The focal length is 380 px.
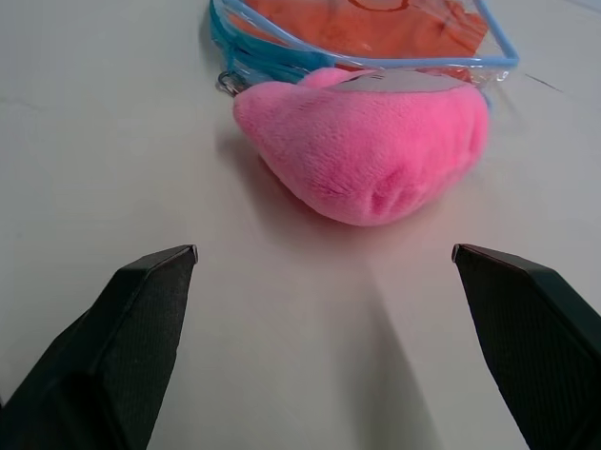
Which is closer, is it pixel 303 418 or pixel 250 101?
pixel 303 418

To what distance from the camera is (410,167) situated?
12.7cm

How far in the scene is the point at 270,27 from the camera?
20.6 cm

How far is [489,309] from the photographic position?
0.09 meters

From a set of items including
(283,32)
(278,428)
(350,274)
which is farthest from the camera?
(283,32)

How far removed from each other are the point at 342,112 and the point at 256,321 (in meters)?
0.07

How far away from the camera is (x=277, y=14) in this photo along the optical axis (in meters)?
0.24

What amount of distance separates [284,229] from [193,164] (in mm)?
55

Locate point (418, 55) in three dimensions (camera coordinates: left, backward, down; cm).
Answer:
(-7.5, -23.9, -10.8)

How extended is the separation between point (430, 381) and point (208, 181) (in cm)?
11.6

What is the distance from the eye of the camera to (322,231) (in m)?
0.15

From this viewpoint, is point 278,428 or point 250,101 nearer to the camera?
point 278,428

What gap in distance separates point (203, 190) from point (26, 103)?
107 mm

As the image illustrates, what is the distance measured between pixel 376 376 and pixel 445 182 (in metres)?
0.08

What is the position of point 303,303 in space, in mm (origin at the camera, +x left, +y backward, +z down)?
(-1, -130, 27)

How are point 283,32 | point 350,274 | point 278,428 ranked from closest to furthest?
point 278,428 → point 350,274 → point 283,32

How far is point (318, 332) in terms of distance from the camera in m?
0.12

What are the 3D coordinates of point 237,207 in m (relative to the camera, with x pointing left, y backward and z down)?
(0.026, -0.156, -0.007)

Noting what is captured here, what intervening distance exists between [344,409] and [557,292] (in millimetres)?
67

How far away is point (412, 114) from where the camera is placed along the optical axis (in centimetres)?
12.6

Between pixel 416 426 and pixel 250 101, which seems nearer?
pixel 416 426

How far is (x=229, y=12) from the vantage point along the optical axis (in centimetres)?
21.3

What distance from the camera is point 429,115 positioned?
0.13m
